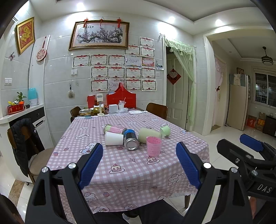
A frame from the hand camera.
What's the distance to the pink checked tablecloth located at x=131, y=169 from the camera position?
13.5 inches.
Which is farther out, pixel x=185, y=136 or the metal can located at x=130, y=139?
Pixel x=185, y=136.
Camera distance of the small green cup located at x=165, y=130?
23.1 inches.
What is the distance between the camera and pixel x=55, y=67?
44.8 inches.
